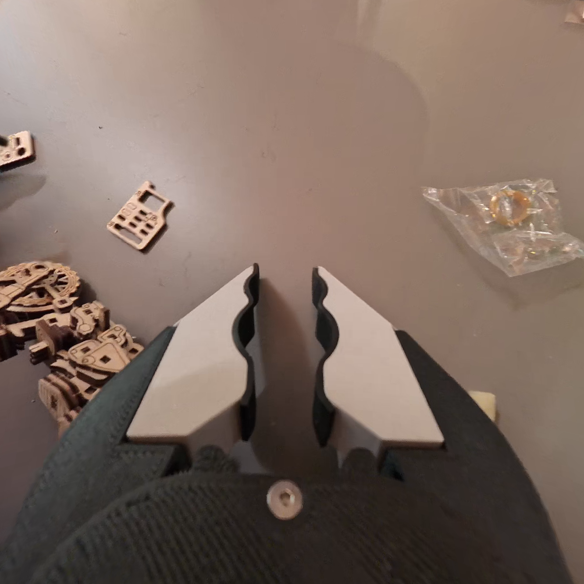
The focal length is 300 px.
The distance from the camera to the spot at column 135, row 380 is 0.075 meters.
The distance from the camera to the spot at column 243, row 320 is 0.100 meters.
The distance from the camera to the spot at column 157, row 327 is 0.154 meters.
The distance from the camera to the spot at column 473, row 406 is 0.070 meters.
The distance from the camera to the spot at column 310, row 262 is 0.159 meters.
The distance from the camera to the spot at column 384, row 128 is 0.180 meters.
